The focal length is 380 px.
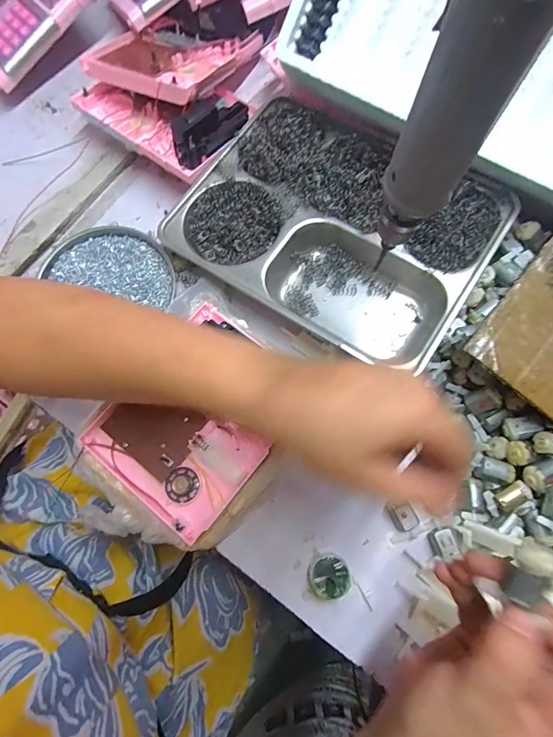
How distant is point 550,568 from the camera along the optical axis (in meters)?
0.173

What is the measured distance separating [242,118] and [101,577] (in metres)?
0.485

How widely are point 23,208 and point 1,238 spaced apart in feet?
0.133

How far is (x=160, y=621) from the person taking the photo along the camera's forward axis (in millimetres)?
361

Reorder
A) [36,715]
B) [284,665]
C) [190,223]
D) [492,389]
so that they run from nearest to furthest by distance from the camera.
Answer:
1. [36,715]
2. [492,389]
3. [190,223]
4. [284,665]

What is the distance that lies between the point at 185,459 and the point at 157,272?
0.632ft

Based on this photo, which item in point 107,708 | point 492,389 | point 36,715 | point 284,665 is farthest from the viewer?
point 284,665

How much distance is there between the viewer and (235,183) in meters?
0.389

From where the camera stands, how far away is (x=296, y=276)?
0.387 metres

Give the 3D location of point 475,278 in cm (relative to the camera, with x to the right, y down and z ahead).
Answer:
(17.4, -7.9, 33.4)

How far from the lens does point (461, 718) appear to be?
17.3cm

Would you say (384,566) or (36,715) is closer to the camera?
(36,715)

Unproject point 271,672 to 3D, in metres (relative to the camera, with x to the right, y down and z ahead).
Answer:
(-0.011, 0.705, 0.886)

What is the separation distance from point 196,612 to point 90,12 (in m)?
0.711

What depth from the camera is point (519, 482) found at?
309 millimetres

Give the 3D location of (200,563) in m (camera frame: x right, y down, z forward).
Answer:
(-0.078, 0.200, 0.393)

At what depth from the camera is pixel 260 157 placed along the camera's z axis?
1.250 ft

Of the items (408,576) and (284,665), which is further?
(284,665)

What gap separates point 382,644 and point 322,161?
43.5cm

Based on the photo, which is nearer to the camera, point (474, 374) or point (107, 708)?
point (107, 708)

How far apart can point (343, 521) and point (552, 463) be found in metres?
0.175

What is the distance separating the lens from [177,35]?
0.447 metres

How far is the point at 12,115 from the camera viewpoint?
1.494ft
